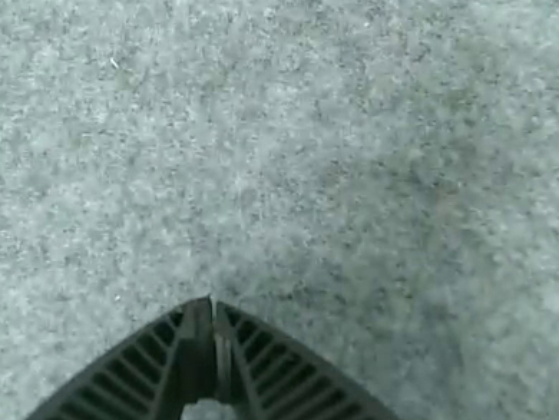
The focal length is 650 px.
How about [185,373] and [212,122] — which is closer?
[185,373]

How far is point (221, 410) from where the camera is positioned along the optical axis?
0.148 metres

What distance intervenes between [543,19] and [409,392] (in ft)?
0.365

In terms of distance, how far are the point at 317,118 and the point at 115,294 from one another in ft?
0.228

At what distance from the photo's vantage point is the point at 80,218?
0.161 metres

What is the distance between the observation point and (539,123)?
0.580 feet

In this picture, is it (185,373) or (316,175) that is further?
(316,175)

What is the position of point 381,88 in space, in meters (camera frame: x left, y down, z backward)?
(-0.028, -0.033, -0.177)

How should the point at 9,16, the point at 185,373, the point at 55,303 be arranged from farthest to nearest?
the point at 9,16, the point at 55,303, the point at 185,373

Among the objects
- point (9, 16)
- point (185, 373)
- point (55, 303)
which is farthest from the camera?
point (9, 16)

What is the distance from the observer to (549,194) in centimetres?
17.1

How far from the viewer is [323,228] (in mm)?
164

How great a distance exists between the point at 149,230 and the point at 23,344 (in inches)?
1.57

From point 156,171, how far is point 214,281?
0.033 m

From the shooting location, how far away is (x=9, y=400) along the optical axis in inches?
5.77

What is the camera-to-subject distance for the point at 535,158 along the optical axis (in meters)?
0.174

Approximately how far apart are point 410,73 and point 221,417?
4.05 inches

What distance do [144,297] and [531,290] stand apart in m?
0.095

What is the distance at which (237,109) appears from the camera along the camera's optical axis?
6.80 inches

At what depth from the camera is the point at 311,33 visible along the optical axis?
18.1 cm

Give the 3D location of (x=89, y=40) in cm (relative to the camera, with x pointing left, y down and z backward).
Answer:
(5.2, -4.6, -17.6)

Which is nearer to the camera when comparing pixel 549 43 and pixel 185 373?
pixel 185 373

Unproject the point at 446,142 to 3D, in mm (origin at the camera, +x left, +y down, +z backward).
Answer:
(-44, -18, -174)
